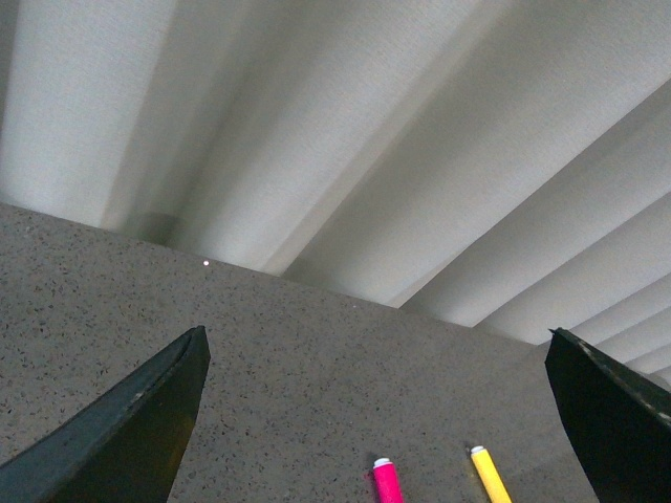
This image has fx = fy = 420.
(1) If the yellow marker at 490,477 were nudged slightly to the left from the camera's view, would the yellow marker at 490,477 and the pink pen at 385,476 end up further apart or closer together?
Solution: Closer together.
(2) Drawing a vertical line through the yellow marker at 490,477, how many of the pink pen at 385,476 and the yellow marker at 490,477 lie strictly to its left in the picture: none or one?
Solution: One.
